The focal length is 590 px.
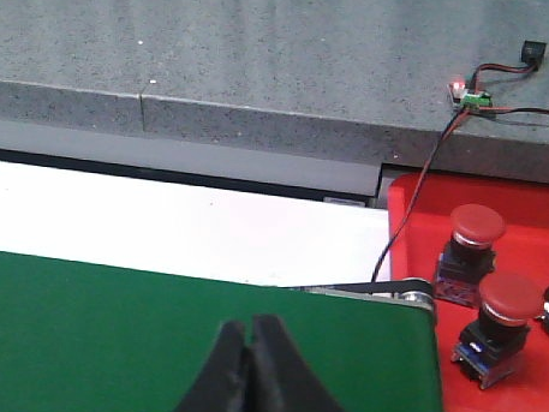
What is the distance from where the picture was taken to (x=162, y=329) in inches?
13.74

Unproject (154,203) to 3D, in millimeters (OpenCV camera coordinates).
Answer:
(-113, -2, 550)

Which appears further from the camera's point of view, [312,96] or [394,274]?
[312,96]

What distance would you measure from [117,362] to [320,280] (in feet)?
0.66

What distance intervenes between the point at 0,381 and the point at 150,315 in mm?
88

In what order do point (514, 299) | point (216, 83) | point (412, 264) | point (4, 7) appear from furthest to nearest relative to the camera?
point (4, 7), point (216, 83), point (412, 264), point (514, 299)

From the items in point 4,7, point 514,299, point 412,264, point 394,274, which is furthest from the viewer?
point 4,7

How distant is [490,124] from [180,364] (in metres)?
0.33

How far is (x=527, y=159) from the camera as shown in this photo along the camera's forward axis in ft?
1.62

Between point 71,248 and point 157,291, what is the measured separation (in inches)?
6.36

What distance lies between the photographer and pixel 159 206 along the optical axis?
21.54 inches

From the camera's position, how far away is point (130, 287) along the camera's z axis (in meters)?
0.37

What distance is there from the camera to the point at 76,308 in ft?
1.18

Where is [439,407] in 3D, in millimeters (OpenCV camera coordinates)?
(87, 108, 319)

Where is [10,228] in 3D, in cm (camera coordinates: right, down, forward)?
(-23.3, 2.0, 51.3)

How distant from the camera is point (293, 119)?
0.50 metres

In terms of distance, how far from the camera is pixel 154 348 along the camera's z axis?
1.109ft

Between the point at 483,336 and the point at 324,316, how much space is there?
0.11 metres

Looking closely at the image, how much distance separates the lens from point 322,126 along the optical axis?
0.50m

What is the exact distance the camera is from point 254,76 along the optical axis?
55.0 cm

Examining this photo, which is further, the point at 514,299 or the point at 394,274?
the point at 394,274

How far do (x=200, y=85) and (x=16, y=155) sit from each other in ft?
0.70

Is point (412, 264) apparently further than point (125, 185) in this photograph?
No
